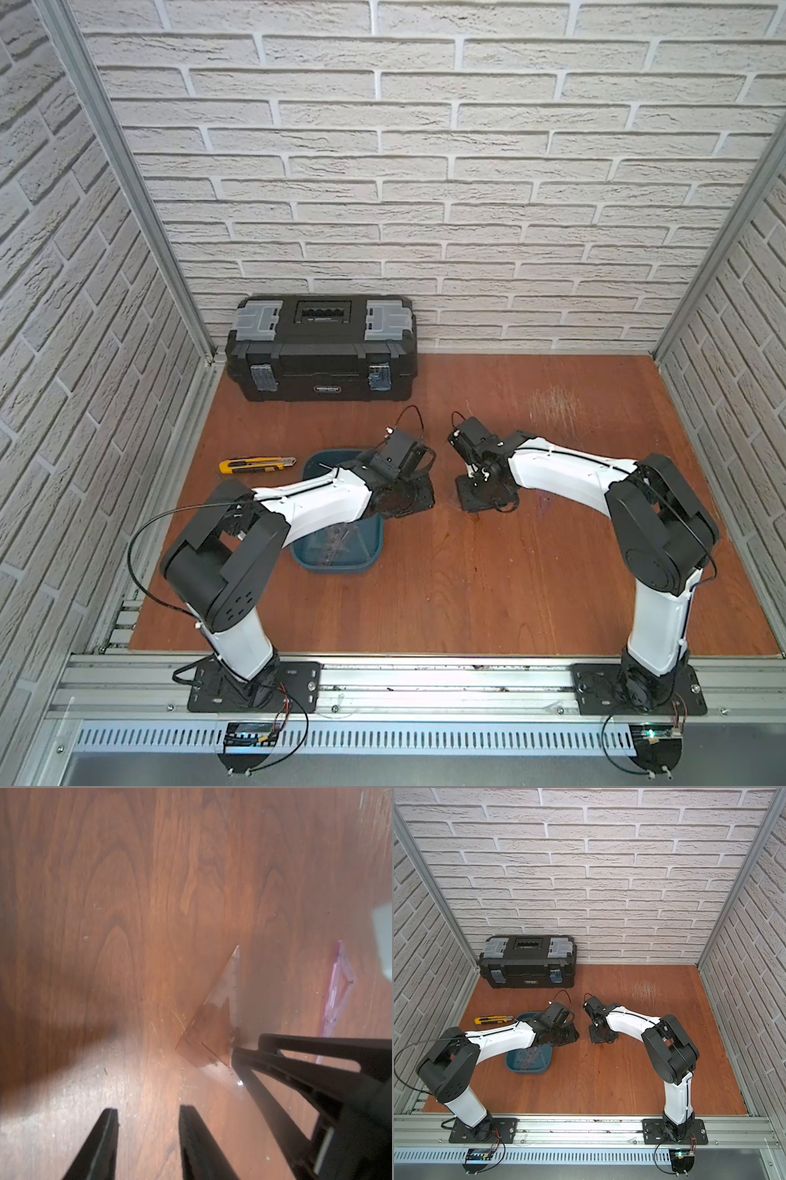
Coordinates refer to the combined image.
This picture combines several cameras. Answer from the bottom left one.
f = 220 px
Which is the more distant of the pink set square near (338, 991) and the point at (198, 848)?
pink set square near (338, 991)

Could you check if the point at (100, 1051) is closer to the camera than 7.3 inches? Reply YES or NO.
YES

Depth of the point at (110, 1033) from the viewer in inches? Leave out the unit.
4.7

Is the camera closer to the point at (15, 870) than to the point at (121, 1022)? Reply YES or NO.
YES

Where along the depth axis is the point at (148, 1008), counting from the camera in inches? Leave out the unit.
5.2

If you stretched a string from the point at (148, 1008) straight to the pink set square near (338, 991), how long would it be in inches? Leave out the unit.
9.2

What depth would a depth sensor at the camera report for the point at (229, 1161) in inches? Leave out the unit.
7.8

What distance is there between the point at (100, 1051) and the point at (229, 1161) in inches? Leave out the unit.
6.2

